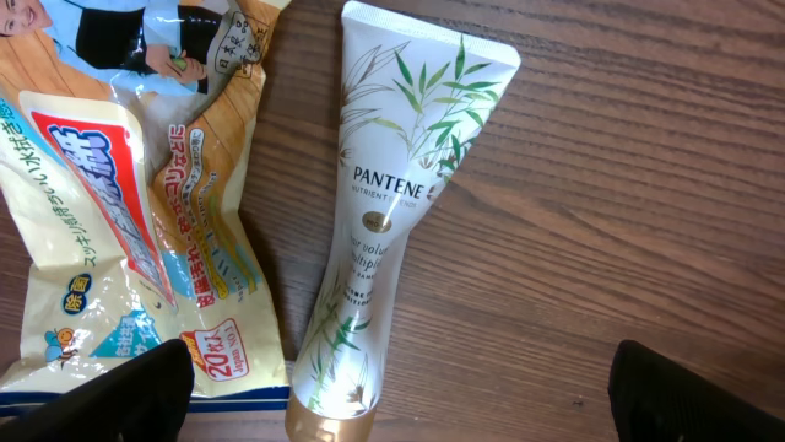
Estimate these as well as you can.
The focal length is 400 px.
<question>to point at the packet at (131, 75) how must the gripper move in left right and up down
Give it in millimetres.</question>
<answer>89 left; 58 up</answer>
<question>to point at the tube how must the gripper move in left right and up down
Give it in millimetres.</question>
<answer>15 right; 55 up</answer>
<question>How far forward must the end effector still travel before its fingertips draw even with the packet at (131, 75)? Give it in millimetres. Leave out the unit.</question>
<answer>72</answer>
<question>Would moving the gripper 160 mm in its pointing direction leave it still before the tube? Return a boolean.</question>
<answer>False</answer>
